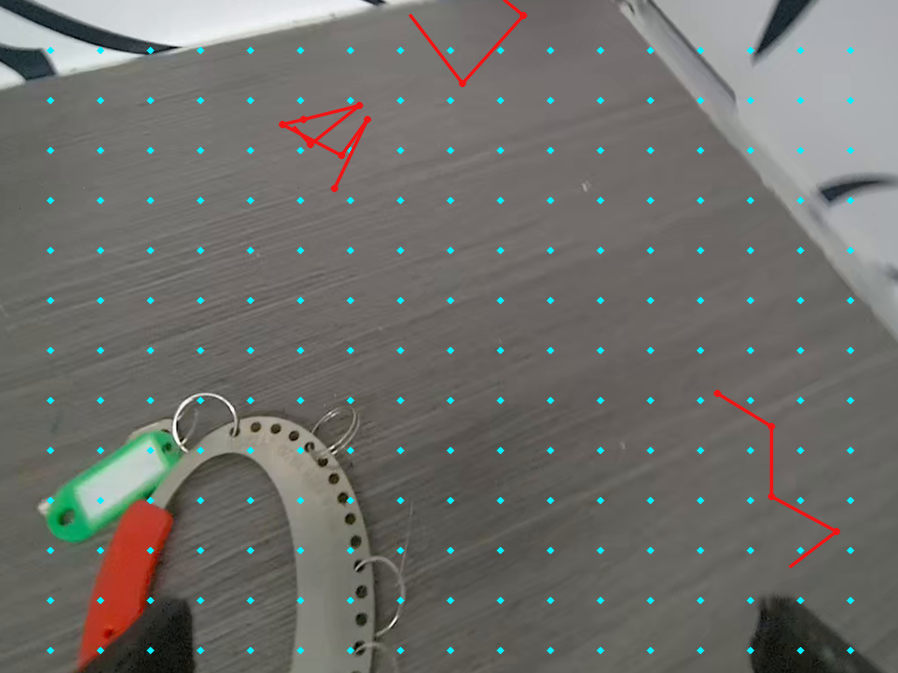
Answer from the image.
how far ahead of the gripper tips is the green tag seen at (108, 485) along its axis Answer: About 11.0 centimeters, forward only.
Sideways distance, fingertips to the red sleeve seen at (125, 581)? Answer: Looks like 12.0 centimeters left.
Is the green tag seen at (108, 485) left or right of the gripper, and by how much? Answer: 14.0 centimeters left.
